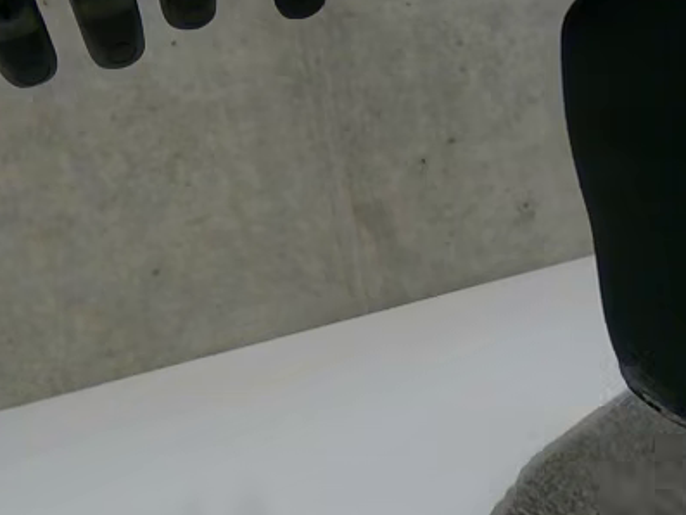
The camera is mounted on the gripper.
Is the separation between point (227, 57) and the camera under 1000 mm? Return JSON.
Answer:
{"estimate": true}
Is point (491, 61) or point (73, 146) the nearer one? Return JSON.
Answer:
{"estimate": "point (73, 146)"}
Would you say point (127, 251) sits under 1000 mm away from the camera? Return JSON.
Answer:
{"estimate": true}
